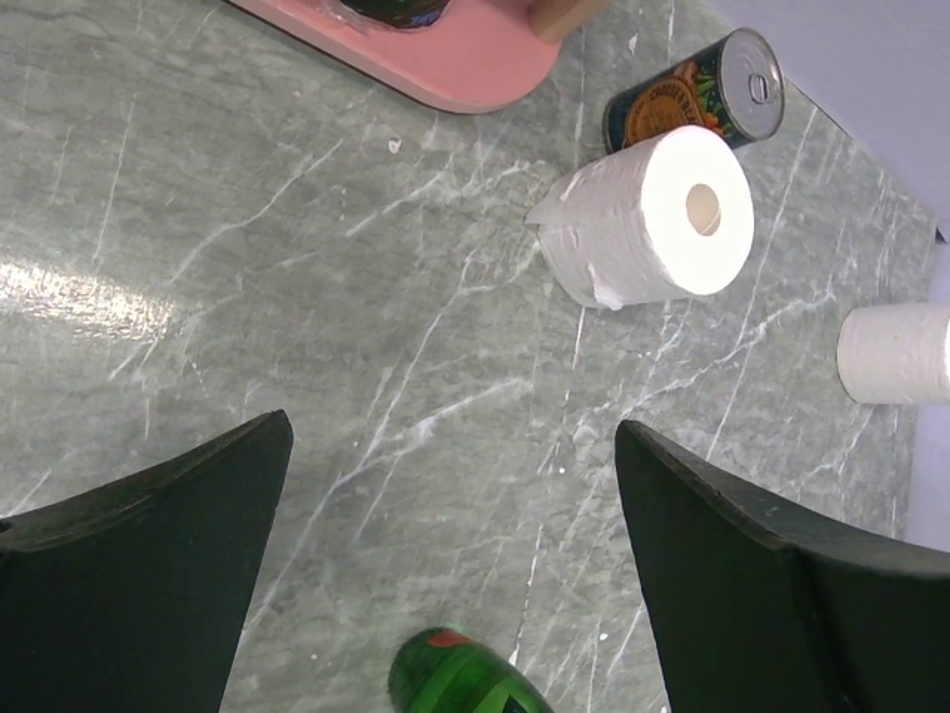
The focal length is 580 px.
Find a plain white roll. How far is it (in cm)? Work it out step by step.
Location: (892, 345)
Edge pixels: (893, 305), (893, 403)
Size in the image = 403 - 305 = 98 px
Actual size: about 10.7 cm
Depth = focal length * actual size / size in the image = 580 * 10.7 / 98 = 63.3 cm
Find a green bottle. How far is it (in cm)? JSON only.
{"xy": [443, 672], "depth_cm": 32.8}
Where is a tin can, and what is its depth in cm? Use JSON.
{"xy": [728, 89], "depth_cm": 37.8}
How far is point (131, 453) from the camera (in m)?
0.29
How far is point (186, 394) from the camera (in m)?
0.30
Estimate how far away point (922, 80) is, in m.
0.58
